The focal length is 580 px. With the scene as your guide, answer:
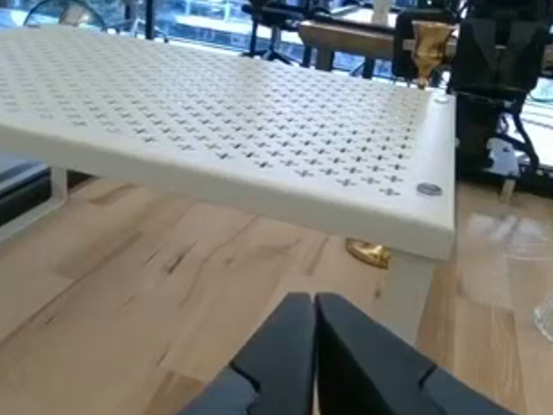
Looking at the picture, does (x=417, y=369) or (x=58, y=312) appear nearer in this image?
(x=417, y=369)

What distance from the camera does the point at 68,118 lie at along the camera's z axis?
24.4 cm

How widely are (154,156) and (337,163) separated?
0.07 meters

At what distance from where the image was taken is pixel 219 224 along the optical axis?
1.732ft

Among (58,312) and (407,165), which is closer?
(407,165)

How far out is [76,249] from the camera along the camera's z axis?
453 mm

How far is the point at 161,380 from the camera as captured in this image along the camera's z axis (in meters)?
0.33

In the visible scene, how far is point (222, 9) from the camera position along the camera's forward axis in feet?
14.56

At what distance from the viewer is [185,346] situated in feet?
1.19

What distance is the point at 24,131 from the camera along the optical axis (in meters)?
0.23

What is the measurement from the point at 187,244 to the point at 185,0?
437.0 cm

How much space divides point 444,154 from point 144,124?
138 mm

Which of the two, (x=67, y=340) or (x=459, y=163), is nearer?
(x=67, y=340)

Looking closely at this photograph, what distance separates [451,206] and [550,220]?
1.654 ft

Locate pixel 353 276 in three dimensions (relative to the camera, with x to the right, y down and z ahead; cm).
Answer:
(6.3, 5.7, 47.5)

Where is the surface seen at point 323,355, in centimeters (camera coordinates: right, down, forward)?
(0.7, 2.3, 9.1)

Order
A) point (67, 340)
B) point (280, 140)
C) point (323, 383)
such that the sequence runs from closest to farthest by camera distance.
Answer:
point (323, 383)
point (280, 140)
point (67, 340)

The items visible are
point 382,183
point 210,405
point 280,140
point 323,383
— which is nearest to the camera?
point 210,405

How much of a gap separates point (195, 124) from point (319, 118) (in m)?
0.07

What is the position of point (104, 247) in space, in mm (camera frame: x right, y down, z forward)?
(-138, 33, 463)

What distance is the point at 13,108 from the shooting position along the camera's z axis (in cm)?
24.5

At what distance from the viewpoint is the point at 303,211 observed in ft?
0.68

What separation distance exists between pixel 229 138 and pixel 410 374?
0.619 ft
